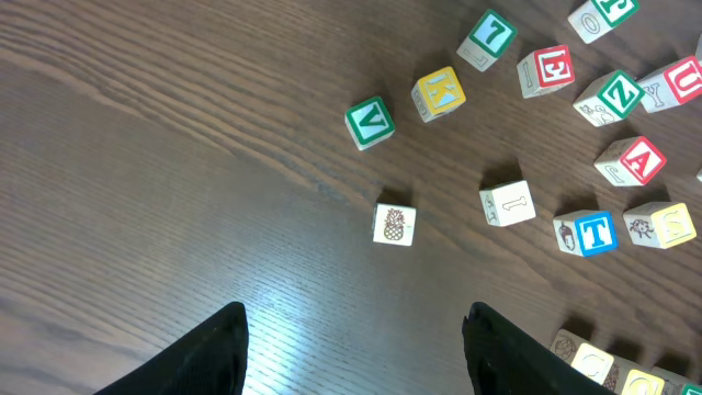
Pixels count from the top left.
distance camera to the pineapple cube at pixel (x=394, y=224): 10.9 inches.
est. distance the surface at (x=257, y=296) to the pineapple cube at pixel (x=394, y=224): 5.3 inches.
camera depth of the surface at (x=539, y=260): 12.2 inches.
camera range to the surface at (x=144, y=202): 11.9 inches.
3D dist the surface at (x=144, y=202) to the surface at (x=20, y=271): 4.7 inches.
sensor-to-surface at (x=257, y=296) distance: 12.0 inches.
camera depth of the surface at (x=219, y=98): 11.9 inches.
